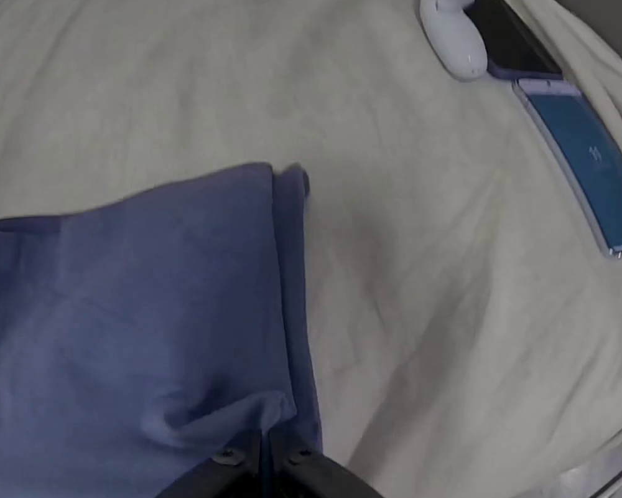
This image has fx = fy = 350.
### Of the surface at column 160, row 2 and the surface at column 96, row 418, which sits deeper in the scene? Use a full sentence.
Of the surface at column 160, row 2 and the surface at column 96, row 418, the more distant from the viewpoint is the surface at column 160, row 2.

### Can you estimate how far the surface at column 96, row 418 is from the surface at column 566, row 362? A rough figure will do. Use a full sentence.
The surface at column 566, row 362 and the surface at column 96, row 418 sit about 24 centimeters from each other.

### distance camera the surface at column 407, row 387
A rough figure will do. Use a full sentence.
The distance from the camera to the surface at column 407, row 387 comes out to 15 centimeters.

